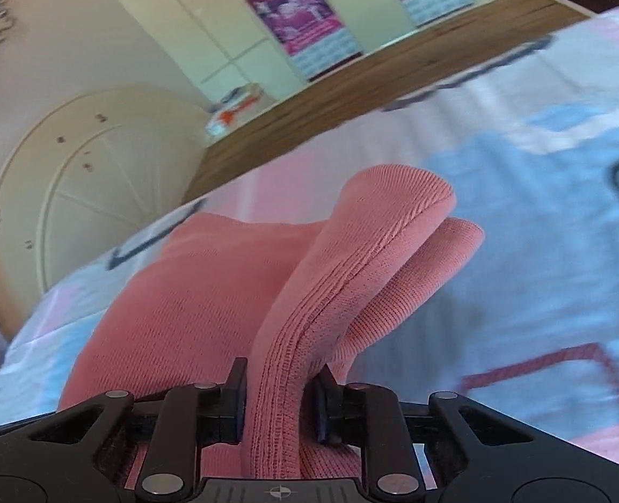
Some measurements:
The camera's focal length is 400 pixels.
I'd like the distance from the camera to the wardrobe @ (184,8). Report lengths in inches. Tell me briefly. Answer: 77.6 in.
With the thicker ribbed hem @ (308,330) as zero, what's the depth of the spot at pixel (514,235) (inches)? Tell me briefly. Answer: Approximately 5.4 in.
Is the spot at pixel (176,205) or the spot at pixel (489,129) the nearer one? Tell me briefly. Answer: Going with the spot at pixel (489,129).
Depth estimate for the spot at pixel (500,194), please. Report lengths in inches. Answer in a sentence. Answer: The depth is 11.3 in.
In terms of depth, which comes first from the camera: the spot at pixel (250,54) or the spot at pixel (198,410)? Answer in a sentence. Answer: The spot at pixel (198,410) is nearer.
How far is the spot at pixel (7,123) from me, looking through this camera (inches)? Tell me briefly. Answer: Roughly 44.2 in from the viewpoint.
